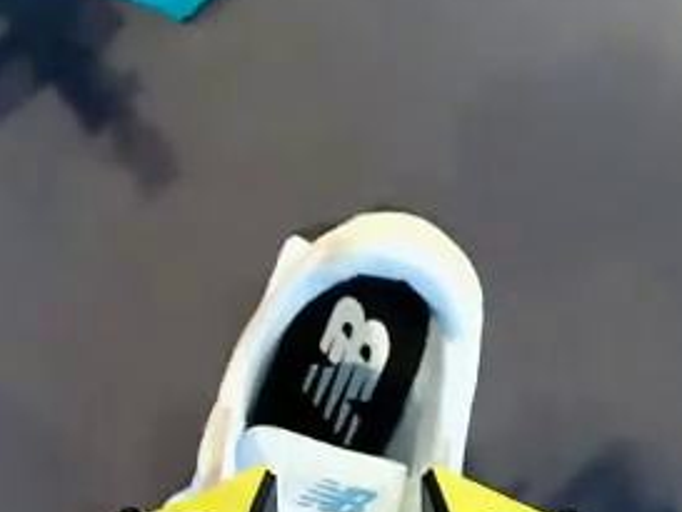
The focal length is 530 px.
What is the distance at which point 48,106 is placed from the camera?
26.7cm

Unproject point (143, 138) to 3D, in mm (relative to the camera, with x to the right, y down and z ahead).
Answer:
(-107, -65, 268)

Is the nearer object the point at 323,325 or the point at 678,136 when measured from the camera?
the point at 323,325

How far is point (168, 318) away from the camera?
0.838 ft

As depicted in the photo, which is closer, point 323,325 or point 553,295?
point 323,325

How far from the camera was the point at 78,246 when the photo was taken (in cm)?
25.7

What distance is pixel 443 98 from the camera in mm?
285

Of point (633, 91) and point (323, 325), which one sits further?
point (633, 91)

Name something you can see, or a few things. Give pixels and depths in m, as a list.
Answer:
- dark insole (343, 365): 0.216 m

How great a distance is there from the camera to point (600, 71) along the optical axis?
298 millimetres

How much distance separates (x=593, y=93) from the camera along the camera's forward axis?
0.295m

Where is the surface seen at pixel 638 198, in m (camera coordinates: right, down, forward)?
(0.183, -0.037, 0.287)

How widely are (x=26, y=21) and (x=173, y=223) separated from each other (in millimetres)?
183

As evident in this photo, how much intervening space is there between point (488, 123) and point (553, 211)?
0.203 ft

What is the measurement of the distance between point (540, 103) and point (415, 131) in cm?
8.2

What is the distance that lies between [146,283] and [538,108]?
24.2 centimetres

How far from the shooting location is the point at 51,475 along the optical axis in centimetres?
23.7

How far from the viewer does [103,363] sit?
0.249m
